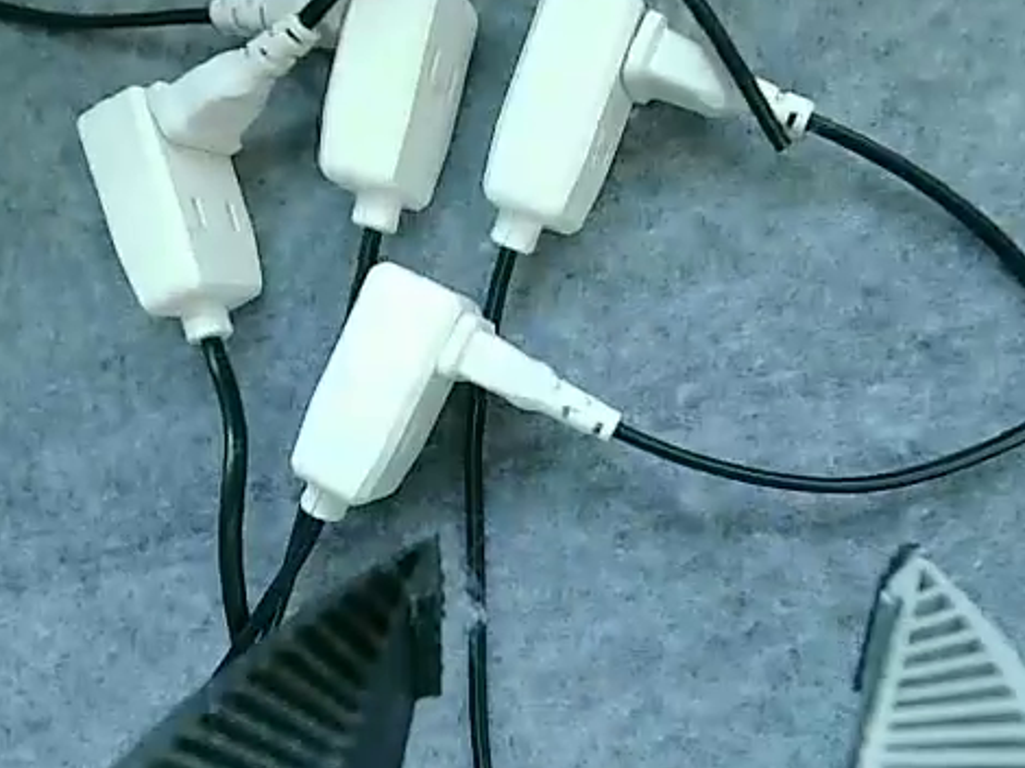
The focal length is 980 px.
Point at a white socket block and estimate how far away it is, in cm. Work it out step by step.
Pixel: (563, 118)
Opposite edges: (506, 95), (621, 135)
Apparent size = √((621 − 506)² + (135 − 95)²) = 122 px
Physical size ≈ 2.7 cm
Distance = focal length × physical size / apparent size = 980 × 2.7 / 122 = 21.7 cm
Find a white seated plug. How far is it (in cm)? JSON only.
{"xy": [417, 337], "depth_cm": 19.9}
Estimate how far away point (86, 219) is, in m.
0.258
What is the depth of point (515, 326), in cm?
23.2
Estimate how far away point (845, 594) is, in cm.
21.4
